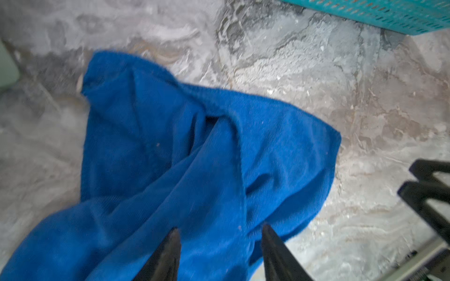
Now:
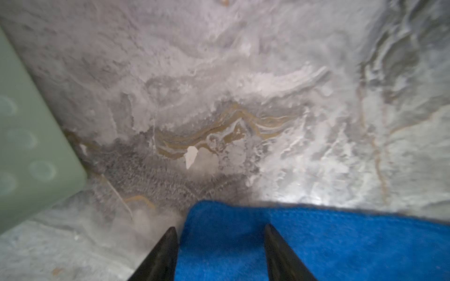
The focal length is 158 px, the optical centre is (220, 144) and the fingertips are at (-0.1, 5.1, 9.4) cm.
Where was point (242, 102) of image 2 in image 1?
[148, 40]
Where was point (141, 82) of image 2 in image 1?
[74, 15]
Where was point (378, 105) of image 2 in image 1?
[227, 54]
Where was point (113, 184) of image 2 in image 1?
[44, 85]
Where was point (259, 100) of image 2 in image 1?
[159, 41]
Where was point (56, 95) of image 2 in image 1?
out of view
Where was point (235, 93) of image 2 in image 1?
[143, 34]
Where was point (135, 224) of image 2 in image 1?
[63, 119]
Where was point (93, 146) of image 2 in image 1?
[27, 54]
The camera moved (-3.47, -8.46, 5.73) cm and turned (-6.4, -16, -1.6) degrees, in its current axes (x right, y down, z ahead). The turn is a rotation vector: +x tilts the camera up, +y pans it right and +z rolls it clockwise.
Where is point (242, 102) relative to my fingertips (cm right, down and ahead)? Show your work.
Match in image 1: (148, 40)
Lens distortion: small, but non-square pixels can throw off triangulation
Depth by eye ≈ 8.8 cm
Right of the camera ≈ 1.3 cm
Down from the camera ≈ -2.2 cm
Offset = (right, down, depth) - fingertips = (1.3, -2.2, 8.8) - (-0.1, 5.1, 9.4) = (1.4, -7.3, -0.6) cm
Is that point where the fingertips would close? no
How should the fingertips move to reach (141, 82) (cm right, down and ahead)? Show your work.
Match in image 1: (74, 15)
Lens distortion: small, but non-square pixels can throw off triangulation
Depth by eye ≈ 8.6 cm
Right of the camera ≈ -4.3 cm
Down from the camera ≈ -3.2 cm
Offset = (right, down, depth) - fingertips = (-4.3, -3.2, 8.6) - (-0.1, 5.1, 9.4) = (-4.2, -8.3, -0.8) cm
Is that point where the fingertips would close? no
